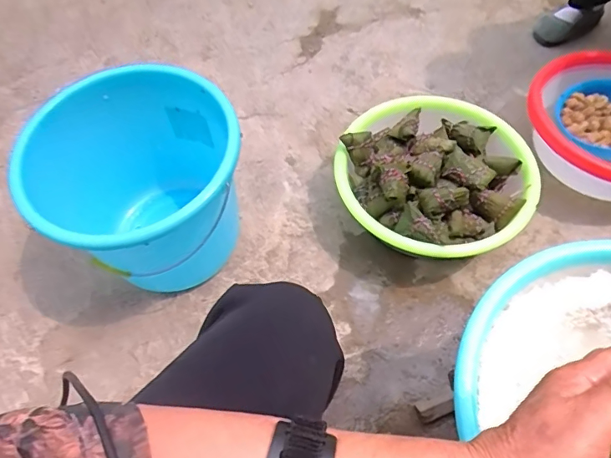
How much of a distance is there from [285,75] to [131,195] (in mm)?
514

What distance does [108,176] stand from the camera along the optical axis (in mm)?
935

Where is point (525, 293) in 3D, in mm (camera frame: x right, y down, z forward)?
(247, 73, 523)

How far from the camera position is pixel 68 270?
0.936m

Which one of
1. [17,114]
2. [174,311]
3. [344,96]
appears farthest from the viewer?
[17,114]

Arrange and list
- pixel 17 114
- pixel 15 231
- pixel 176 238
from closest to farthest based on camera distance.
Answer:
1. pixel 176 238
2. pixel 15 231
3. pixel 17 114

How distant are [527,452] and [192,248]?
21.43 inches

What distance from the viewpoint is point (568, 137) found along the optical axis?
977 mm

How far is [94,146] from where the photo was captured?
0.881 metres

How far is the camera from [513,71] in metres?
1.151

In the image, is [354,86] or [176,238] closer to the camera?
[176,238]

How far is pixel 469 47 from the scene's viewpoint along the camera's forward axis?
118.7 centimetres

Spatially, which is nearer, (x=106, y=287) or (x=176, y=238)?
(x=176, y=238)

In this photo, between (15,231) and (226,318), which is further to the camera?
(15,231)

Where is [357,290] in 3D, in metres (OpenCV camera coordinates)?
(0.099, 0.118, 0.895)

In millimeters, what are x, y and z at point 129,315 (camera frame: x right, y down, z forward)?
(-329, 162, 876)

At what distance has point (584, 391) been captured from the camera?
263 millimetres

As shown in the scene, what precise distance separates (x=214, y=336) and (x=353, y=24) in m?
1.125

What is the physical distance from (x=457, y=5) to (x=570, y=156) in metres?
0.564

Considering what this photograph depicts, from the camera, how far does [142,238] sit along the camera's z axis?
2.009 ft

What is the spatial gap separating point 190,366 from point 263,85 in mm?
955

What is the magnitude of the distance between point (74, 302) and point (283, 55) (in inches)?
30.80

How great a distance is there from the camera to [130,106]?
841 mm
